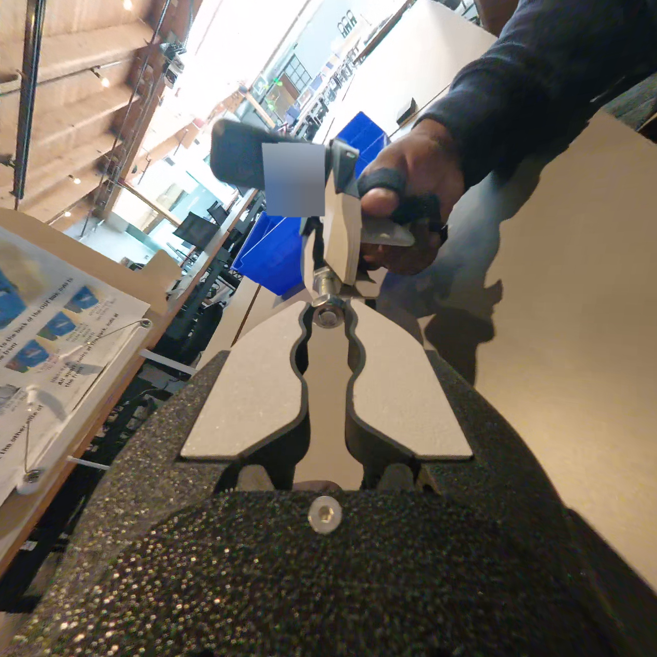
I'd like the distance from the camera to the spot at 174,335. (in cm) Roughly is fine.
175 cm from the camera.
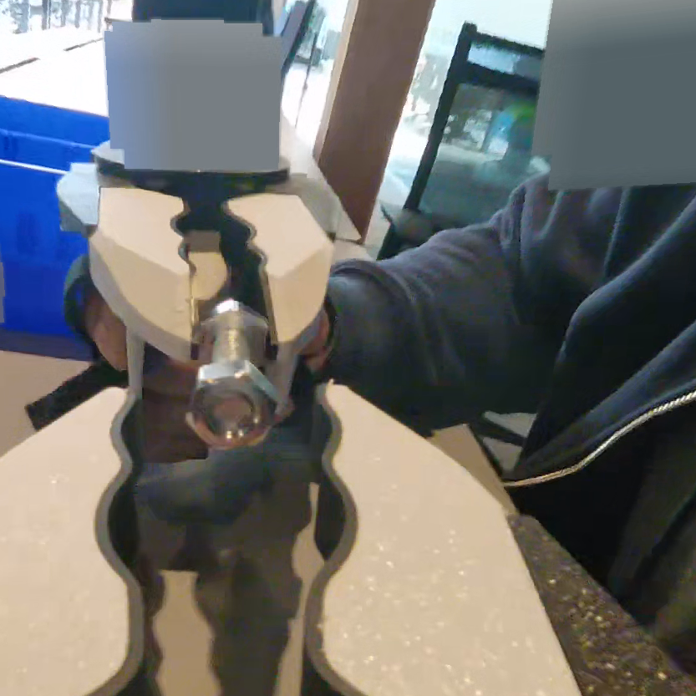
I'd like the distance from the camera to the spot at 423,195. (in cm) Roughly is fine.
176 cm from the camera.
